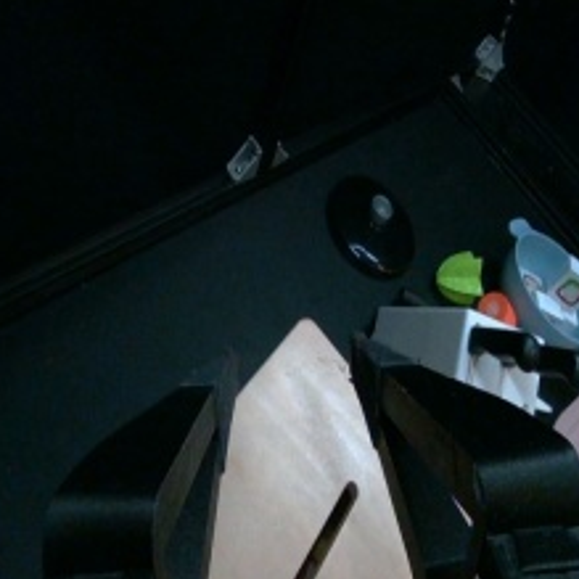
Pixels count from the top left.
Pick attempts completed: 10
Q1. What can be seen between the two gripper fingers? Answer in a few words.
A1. a pale, flat, board-like object

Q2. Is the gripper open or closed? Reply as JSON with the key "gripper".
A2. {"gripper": "open"}

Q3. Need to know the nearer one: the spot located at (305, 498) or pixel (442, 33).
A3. the spot located at (305, 498)

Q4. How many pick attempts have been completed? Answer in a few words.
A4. 10 pick attempts

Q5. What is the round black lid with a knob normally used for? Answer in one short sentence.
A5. It is used to cover a pot or pan.

